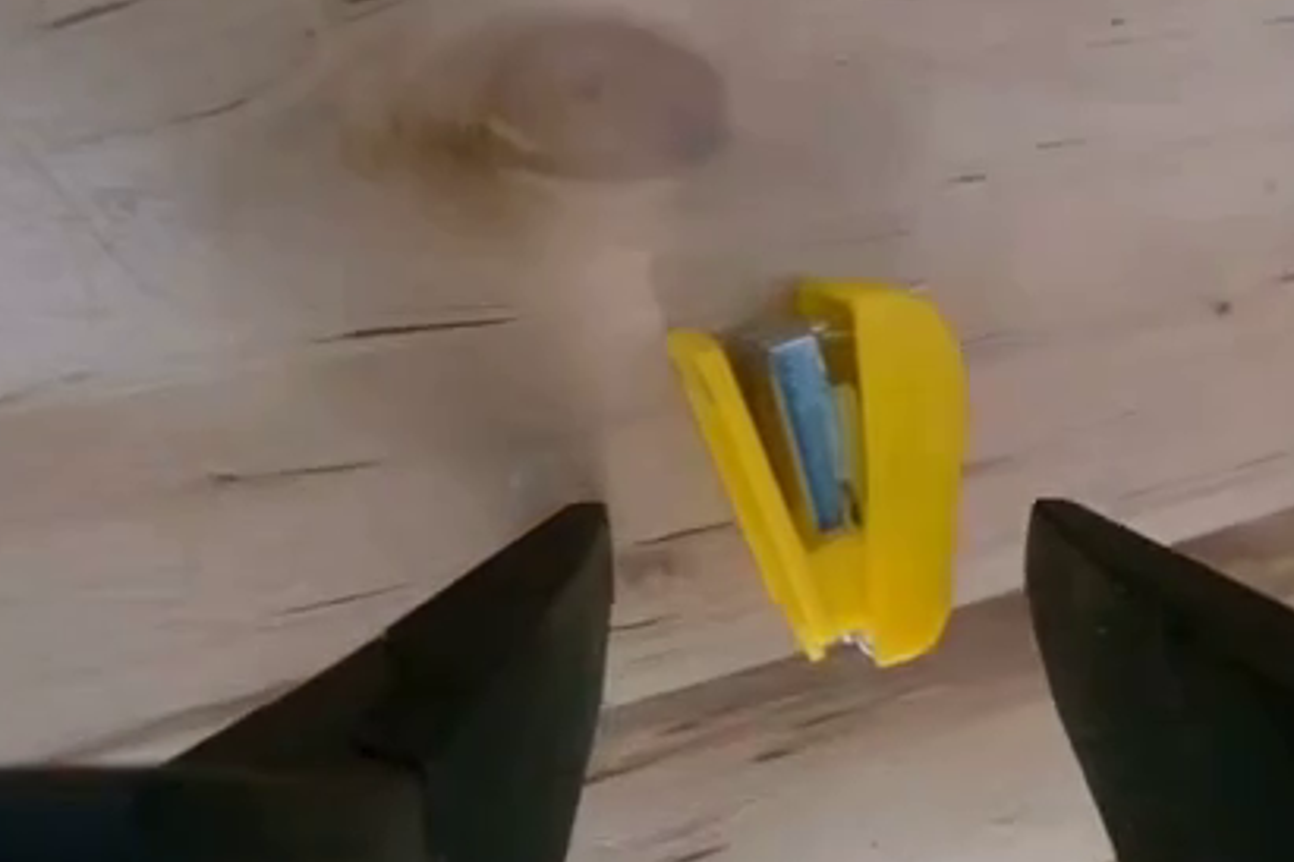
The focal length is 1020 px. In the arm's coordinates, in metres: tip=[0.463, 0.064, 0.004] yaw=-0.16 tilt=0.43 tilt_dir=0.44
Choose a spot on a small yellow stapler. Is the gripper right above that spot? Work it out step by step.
Small yellow stapler: at (829, 467)
Going straight down, the gripper lands at: (834, 536)
Gap right in the image ≈ -0.002 m
Gap up in the image ≈ 0.009 m
Image right, in the arm's axes = (cos(yaw), sin(yaw)) = (cos(-0.16), sin(-0.16)) = (0.987, -0.159)
Image up, in the arm's axes = (-sin(yaw), cos(yaw)) = (0.159, 0.987)
Move = gap right × image right + gap up × image up = -0.002 × (0.987, -0.159) + 0.009 × (0.159, 0.987) = (-0.001, 0.009) m
New position = tip + move = (0.463, 0.064) + (-0.001, 0.009) = (0.462, 0.073) m
Length of the move = √((-0.001)² + 0.009²) = 0.009 m
Lined up (within 0.02 m)? 0.009 < 0.02, so yes
